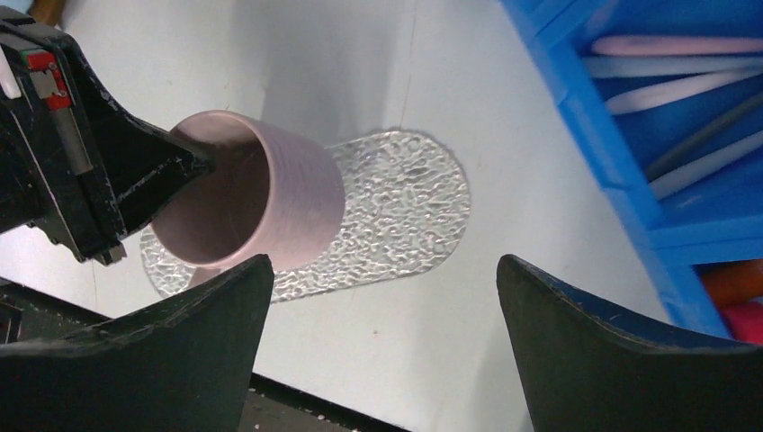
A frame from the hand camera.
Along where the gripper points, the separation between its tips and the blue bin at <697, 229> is 46 mm.
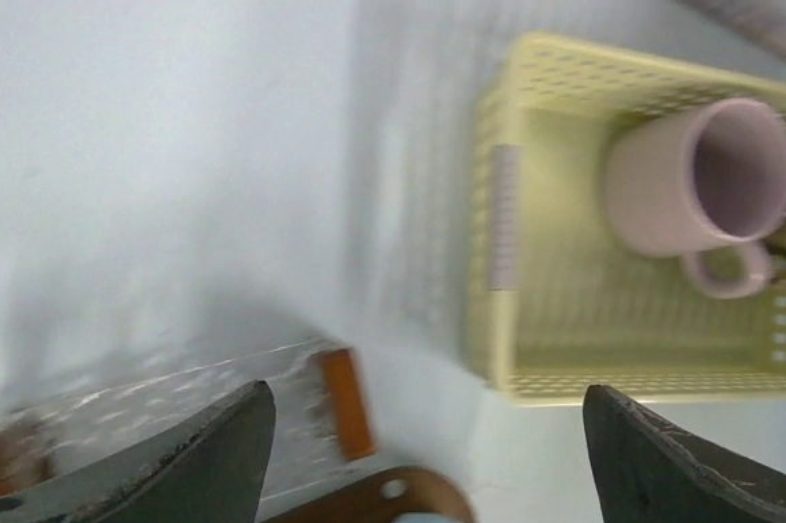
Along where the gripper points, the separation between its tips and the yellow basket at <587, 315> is 206 mm.
